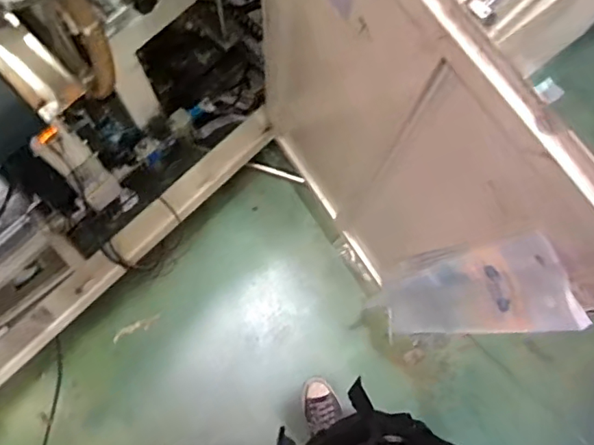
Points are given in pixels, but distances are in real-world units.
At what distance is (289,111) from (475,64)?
2.644ft

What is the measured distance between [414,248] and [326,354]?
701 millimetres

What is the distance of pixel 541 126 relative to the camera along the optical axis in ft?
1.697

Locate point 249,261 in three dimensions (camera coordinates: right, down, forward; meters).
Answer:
(-0.154, 0.126, 1.624)

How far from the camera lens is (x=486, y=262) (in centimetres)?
76.5

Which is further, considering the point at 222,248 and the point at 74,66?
the point at 222,248

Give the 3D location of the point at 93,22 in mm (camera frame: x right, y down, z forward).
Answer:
(-318, -312, 782)

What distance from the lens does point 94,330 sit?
156.2 cm

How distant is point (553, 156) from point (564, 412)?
1308 mm

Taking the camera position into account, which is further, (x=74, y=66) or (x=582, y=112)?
(x=582, y=112)

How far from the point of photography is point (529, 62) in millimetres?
1735

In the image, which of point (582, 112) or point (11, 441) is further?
point (582, 112)

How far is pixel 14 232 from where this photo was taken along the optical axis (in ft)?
4.477

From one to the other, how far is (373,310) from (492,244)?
2.977 feet

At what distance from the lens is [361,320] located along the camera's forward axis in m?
1.619

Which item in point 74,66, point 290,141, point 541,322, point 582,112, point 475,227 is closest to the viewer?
point 541,322

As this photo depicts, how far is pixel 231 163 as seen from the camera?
59.31 inches

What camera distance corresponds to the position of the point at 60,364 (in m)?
1.524

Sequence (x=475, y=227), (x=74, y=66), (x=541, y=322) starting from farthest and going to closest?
(x=74, y=66), (x=475, y=227), (x=541, y=322)

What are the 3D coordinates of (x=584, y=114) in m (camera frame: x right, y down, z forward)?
(1.102, -0.415, 2.022)

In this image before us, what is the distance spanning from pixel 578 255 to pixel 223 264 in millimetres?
1176

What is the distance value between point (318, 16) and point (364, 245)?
708 millimetres

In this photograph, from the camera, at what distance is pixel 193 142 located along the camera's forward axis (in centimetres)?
165.0
